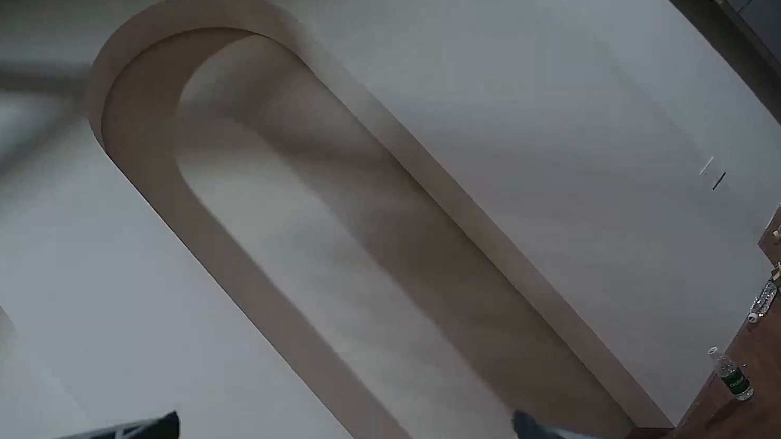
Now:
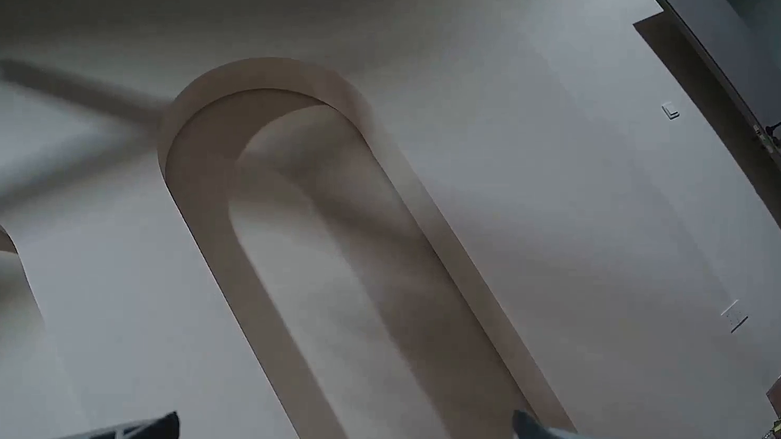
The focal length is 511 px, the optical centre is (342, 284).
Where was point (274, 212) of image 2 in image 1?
[227, 159]
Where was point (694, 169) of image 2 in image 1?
[647, 33]
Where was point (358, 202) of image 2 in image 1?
[312, 131]
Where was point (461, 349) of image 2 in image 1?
[448, 259]
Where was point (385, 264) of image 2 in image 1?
[353, 189]
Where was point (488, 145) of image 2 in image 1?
[434, 42]
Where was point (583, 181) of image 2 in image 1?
[539, 63]
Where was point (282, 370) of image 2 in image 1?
[272, 318]
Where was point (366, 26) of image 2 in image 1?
out of view
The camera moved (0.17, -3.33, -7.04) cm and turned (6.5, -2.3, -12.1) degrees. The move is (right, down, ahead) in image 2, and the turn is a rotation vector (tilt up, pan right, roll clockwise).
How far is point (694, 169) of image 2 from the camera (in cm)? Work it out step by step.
Same point in image 1: (647, 33)
Lens distortion: too large to triangulate
Depth by eye ~ 237.8 cm
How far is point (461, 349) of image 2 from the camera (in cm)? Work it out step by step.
Same point in image 1: (448, 259)
Lens distortion: small
Without the rotation = (448, 259) rotated by (-6.5, 2.3, 12.1) degrees = (467, 342)
Shift in y = 342 - 349 = -7 px, too small to triangulate
Depth by eye ~ 182.2 cm
